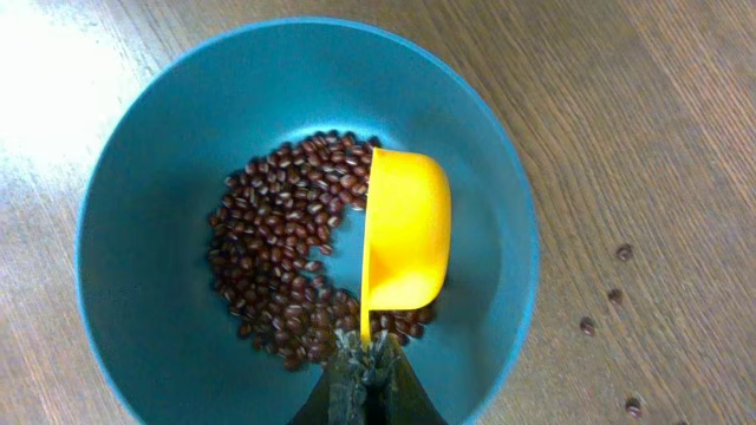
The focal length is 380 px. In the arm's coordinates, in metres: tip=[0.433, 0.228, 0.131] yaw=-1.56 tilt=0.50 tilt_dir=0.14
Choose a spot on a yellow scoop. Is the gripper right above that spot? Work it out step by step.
Yellow scoop: at (408, 220)
Going straight down, the gripper lands at: (391, 285)
Error right in the picture ~ 0.008 m
Error up in the picture ~ 0.035 m
Picture right, in the arm's axes = (cos(yaw), sin(yaw)) = (cos(-1.56), sin(-1.56)) = (0.011, -1.000)
Picture up, in the arm's axes = (-sin(yaw), cos(yaw)) = (1.000, 0.011)
Move = error right * picture right + error up * picture up = 0.008 * (0.011, -1.000) + 0.035 * (1.000, 0.011) = (0.035, -0.008) m
New position = tip + move = (0.433, 0.228) + (0.035, -0.008) = (0.468, 0.220) m
Length of the move = sqrt(0.035**2 + (-0.008)**2) = 0.036 m
Lined up (within 0.02 m)? 0.036 >= 0.02, so no
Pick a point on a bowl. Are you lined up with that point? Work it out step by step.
Bowl: at (287, 78)
Going straight down, the gripper lands at: (391, 285)
Error right in the picture ~ -0.044 m
Error up in the picture ~ 0.098 m
Picture right, in the arm's axes = (cos(yaw), sin(yaw)) = (cos(-1.56), sin(-1.56)) = (0.011, -1.000)
Picture up, in the arm's axes = (-sin(yaw), cos(yaw)) = (1.000, 0.011)
Move = error right * picture right + error up * picture up = -0.044 * (0.011, -1.000) + 0.098 * (1.000, 0.011) = (0.098, 0.045) m
New position = tip + move = (0.433, 0.228) + (0.098, 0.045) = (0.531, 0.273) m
Length of the move = sqrt(0.098**2 + 0.045**2) = 0.108 m
Lined up (within 0.02 m)? 0.108 >= 0.02, so no
